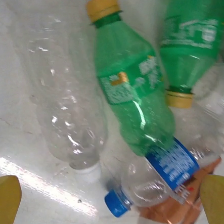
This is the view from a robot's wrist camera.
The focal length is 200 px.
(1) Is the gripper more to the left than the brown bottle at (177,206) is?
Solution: Yes
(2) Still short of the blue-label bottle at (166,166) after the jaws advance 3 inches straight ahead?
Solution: Yes
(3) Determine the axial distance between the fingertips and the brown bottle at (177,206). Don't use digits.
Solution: Four inches
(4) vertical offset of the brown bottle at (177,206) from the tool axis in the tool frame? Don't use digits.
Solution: Down five inches
